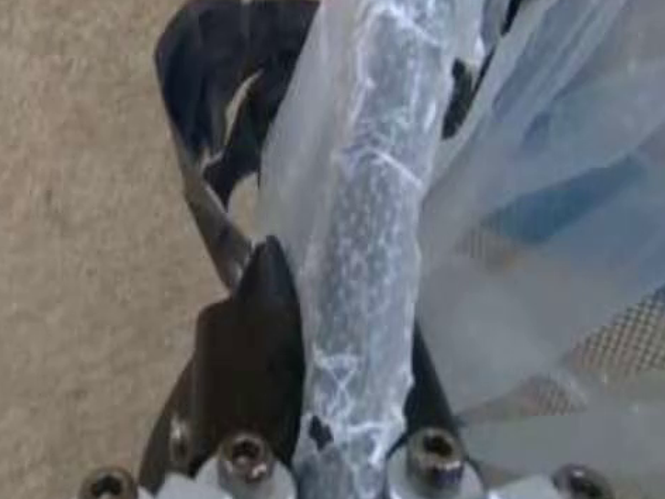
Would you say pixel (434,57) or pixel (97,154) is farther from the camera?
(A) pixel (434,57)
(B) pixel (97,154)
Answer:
(B)
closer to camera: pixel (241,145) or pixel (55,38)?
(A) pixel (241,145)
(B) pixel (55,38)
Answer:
(A)
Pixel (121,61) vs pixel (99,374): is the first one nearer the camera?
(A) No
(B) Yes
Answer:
(A)
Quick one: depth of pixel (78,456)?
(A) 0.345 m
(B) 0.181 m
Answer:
(A)
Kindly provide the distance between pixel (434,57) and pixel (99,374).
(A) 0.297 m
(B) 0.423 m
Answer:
(A)
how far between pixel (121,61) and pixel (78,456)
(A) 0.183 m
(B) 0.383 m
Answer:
(A)
